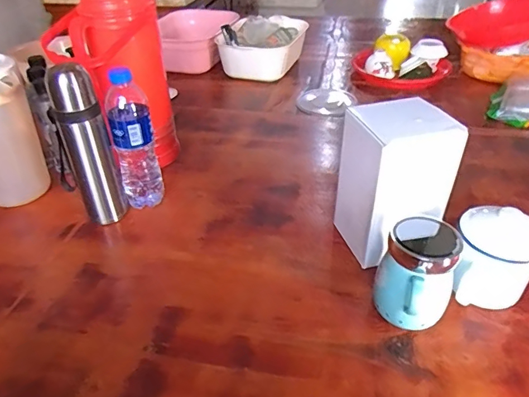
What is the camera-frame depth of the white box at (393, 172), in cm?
58.7
